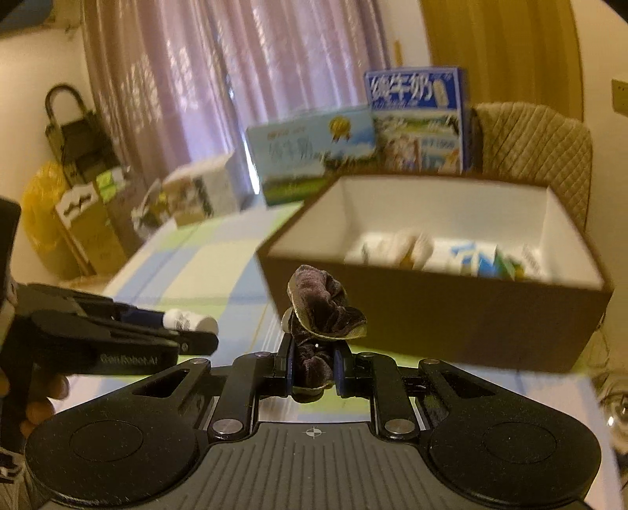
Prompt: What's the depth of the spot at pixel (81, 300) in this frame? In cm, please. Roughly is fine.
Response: roughly 16 cm

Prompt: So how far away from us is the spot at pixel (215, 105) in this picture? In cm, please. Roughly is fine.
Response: roughly 139 cm

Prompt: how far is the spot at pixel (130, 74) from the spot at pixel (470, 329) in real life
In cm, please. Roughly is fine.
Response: roughly 209 cm

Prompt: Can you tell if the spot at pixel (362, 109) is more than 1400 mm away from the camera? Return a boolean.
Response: false

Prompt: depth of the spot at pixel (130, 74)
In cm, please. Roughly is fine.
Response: roughly 126 cm

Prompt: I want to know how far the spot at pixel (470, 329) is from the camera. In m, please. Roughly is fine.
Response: roughly 0.23 m

